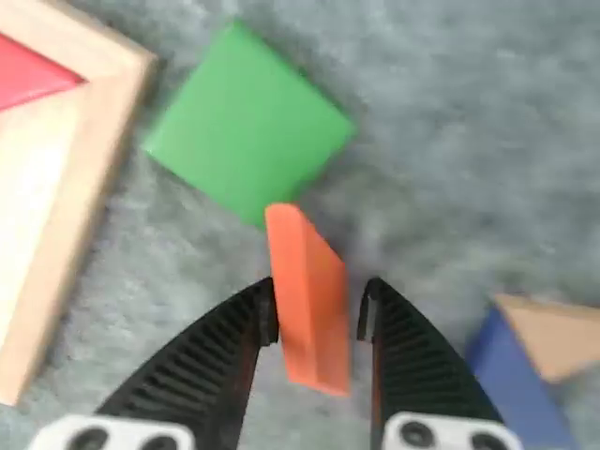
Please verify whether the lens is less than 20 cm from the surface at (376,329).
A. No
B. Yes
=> B. Yes
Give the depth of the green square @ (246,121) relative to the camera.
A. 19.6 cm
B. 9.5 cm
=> B. 9.5 cm
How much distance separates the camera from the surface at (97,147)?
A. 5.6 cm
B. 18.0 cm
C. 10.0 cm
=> C. 10.0 cm
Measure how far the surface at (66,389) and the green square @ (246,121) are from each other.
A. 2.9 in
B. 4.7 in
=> B. 4.7 in
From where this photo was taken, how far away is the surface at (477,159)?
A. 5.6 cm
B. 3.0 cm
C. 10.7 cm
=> C. 10.7 cm
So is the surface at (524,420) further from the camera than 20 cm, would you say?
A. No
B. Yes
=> A. No
